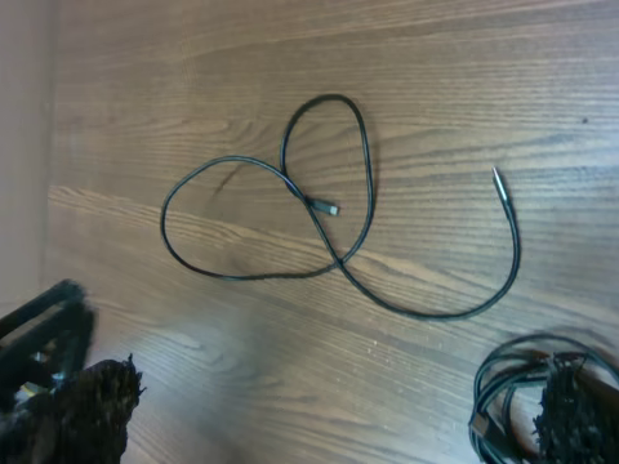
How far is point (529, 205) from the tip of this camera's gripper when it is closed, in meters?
0.28

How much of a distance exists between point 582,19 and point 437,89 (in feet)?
0.38

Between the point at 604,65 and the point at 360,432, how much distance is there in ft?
1.24

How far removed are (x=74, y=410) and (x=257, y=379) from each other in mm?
440

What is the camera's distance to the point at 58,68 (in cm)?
77.7

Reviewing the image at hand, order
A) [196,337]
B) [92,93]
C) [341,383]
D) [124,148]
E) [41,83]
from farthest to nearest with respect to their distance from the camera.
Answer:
[41,83]
[92,93]
[124,148]
[196,337]
[341,383]

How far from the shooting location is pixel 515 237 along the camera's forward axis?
12.49 inches

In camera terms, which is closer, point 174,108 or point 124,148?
point 174,108

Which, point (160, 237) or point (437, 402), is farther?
point (160, 237)

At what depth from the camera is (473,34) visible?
1.099 feet

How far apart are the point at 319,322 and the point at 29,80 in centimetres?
70.7

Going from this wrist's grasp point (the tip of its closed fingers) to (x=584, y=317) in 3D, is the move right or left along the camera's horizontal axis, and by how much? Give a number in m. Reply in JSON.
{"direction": "right", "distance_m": 0.195}

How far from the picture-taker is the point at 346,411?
0.42 metres

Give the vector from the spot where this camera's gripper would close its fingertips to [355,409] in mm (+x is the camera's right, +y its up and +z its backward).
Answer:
(38, -141, -317)

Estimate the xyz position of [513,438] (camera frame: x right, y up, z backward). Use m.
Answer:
(0.163, -0.166, -0.321)

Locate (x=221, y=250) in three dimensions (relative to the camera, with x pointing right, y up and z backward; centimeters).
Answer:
(-10.7, -2.3, -52.5)

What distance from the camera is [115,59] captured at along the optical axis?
26.11 inches

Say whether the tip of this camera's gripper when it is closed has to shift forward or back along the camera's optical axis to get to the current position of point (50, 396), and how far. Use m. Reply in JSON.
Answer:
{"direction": "back", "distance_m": 0.020}

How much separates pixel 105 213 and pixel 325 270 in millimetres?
434

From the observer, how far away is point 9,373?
22.0cm

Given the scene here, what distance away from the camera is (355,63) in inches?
15.91

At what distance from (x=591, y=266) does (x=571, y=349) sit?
0.07m

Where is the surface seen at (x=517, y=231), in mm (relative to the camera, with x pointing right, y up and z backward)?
(164, 1, -317)

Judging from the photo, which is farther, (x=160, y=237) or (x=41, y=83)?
(x=41, y=83)

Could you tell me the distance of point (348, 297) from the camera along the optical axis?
0.41 m

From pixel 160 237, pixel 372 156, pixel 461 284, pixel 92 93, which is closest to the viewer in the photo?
pixel 461 284

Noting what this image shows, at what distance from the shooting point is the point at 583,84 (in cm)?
28.8
